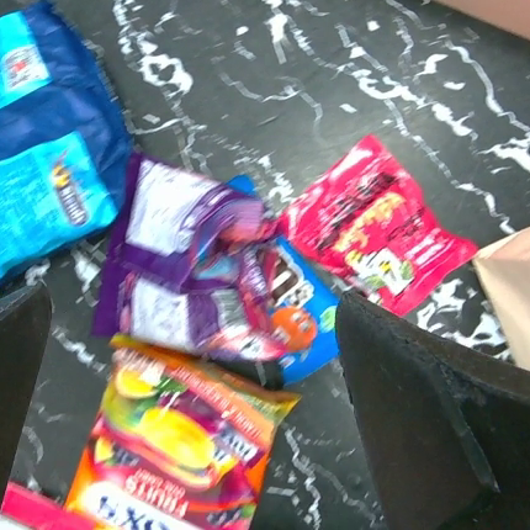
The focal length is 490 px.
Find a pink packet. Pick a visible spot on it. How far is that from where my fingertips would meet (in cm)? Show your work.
Where the fingertips would meet: at (189, 299), depth ~ 14.9 cm
Pink packet: at (365, 222), depth ~ 31.7 cm
Ahead = object depth - fingertip depth = 31.7 - 14.9 = 16.8 cm
Right of the fingertips ~ 11.4 cm
Down from the fingertips ~ -2.9 cm
Straight-line distance = sqrt(ahead**2 + right**2 + down**2) = sqrt(16.8**2 + 11.4**2 + (-2.9)**2) = 20.5 cm
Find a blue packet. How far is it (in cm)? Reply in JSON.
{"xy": [5, 136], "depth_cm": 33.5}
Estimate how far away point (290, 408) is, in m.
0.309
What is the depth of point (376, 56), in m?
0.329
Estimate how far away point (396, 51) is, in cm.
32.7
